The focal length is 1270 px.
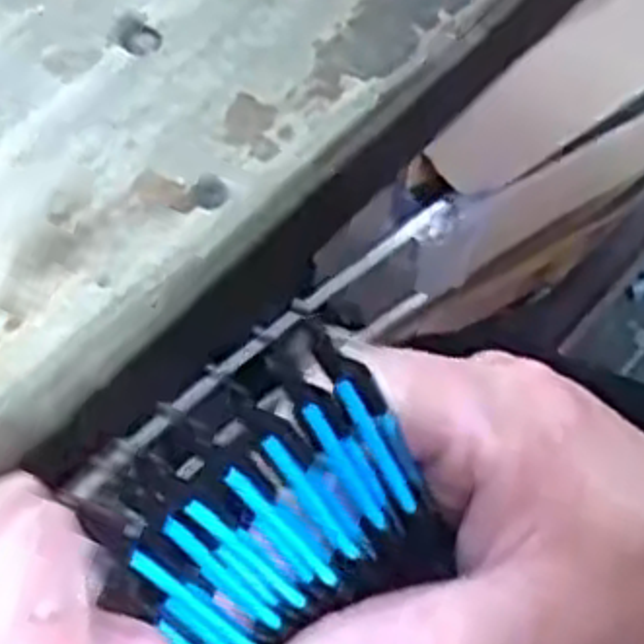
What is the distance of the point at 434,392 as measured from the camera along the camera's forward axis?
243 millimetres

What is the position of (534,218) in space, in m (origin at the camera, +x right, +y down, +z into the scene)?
(0.164, -0.080, 0.972)

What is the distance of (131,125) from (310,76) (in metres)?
0.05

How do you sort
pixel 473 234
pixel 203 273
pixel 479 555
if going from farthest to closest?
pixel 473 234
pixel 203 273
pixel 479 555

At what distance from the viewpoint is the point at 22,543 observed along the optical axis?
0.18 metres

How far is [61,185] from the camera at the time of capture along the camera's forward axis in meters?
0.30

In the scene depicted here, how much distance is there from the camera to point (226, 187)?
11.82 inches

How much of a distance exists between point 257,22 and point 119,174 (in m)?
0.06

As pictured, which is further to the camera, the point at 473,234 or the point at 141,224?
the point at 473,234

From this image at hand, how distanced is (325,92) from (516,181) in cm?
64.5

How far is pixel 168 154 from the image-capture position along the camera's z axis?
305mm

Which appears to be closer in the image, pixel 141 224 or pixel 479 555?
pixel 479 555

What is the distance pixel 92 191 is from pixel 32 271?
0.97 inches

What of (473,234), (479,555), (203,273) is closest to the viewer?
(479,555)

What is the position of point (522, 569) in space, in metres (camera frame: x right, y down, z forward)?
(0.038, 0.047, 0.245)

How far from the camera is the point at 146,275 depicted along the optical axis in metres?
0.29

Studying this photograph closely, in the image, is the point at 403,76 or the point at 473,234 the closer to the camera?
the point at 403,76

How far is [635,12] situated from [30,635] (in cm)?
83.1

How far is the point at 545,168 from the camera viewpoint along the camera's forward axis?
943 mm

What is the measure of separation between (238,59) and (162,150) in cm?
3.3

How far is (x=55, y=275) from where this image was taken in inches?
11.41

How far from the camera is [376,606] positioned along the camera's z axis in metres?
0.24

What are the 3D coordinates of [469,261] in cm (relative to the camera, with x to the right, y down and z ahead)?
(11.2, -4.6, 95.2)
